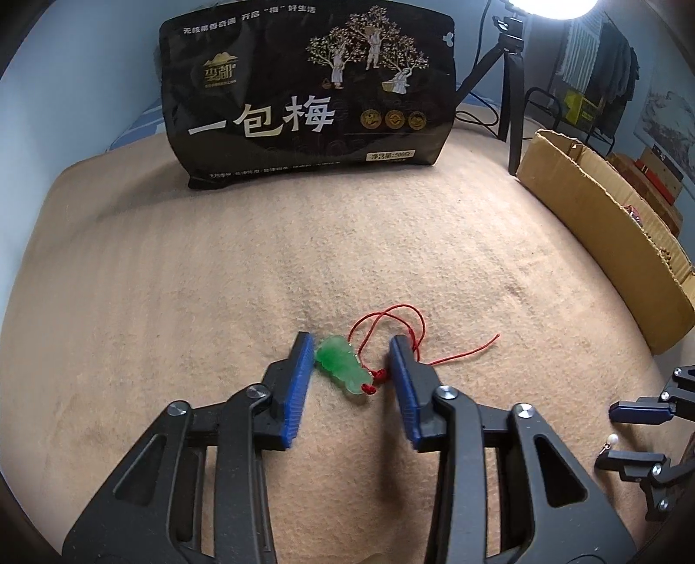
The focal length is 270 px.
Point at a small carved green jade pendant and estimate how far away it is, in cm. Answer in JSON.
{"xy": [343, 363], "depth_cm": 11.3}
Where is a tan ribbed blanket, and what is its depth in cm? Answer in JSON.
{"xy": [303, 260], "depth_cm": 15.0}
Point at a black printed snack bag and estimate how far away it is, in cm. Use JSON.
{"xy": [303, 96], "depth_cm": 16.3}
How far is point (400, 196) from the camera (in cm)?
19.4
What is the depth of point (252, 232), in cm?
16.1
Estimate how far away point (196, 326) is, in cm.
11.9
